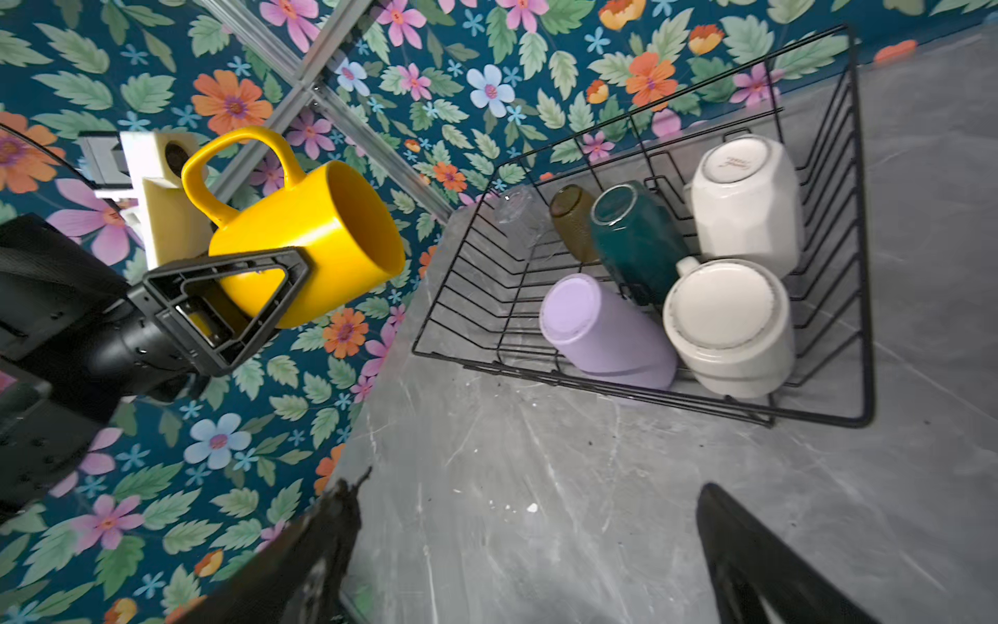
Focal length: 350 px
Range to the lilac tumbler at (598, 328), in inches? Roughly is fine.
Approximately 11in
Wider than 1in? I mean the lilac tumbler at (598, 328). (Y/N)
Y
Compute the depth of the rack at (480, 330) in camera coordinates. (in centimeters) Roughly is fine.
Approximately 60cm
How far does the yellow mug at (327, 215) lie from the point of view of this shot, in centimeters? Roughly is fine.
Approximately 21cm
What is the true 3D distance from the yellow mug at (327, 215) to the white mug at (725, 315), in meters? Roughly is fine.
Approximately 0.27m
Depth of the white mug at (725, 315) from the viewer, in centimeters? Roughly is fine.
Approximately 25cm
